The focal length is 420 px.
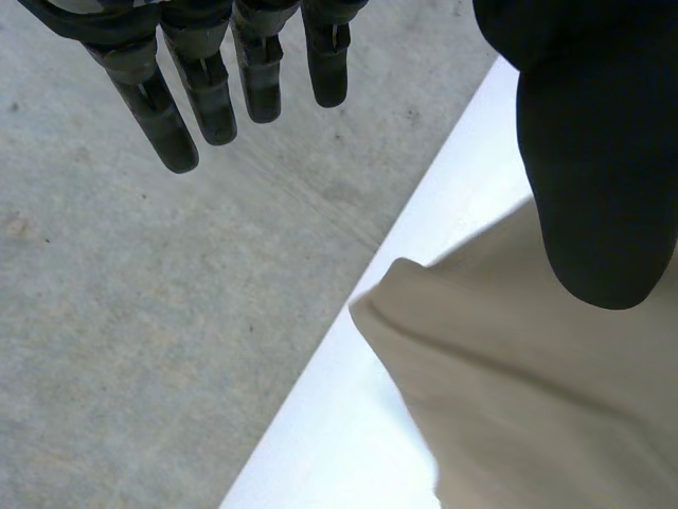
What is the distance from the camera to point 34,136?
19.54 inches

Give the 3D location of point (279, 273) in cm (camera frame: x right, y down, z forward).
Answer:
(-8.9, 2.2, 60.6)

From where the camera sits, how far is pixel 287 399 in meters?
0.604

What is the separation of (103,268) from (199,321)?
0.138m

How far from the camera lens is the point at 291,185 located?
1.998ft

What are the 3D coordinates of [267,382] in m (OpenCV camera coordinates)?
(-0.105, 0.180, 0.603)

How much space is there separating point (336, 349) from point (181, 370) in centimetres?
21.2

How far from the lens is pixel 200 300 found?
56.9cm

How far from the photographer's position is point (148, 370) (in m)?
0.547

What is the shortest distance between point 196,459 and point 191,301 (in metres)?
0.220

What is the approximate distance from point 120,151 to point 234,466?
0.457 metres

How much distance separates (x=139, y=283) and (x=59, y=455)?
23.2cm

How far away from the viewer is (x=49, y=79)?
501mm

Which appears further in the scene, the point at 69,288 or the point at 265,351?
the point at 265,351

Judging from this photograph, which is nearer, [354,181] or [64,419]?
[64,419]

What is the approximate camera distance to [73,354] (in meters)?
0.517

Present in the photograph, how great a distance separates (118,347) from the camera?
1.753ft

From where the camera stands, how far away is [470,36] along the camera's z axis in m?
0.713

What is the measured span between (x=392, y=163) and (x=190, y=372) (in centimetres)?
43.3

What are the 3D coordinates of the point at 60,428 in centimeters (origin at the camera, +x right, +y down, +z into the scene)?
(-34.8, 21.3, 51.4)

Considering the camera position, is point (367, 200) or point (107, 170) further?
point (367, 200)
